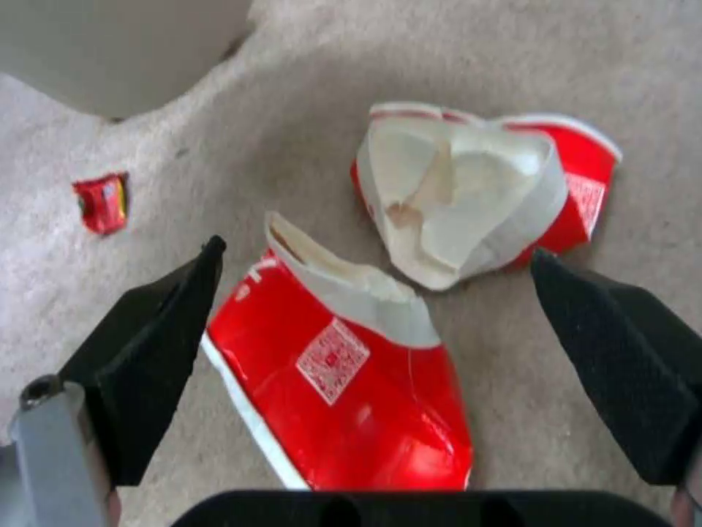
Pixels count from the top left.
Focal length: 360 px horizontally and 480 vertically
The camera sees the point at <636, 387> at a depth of 3.1 in.
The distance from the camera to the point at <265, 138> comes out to 12.8 in.
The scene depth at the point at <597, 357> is 3.6 in.
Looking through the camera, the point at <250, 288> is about 8.5 in away.
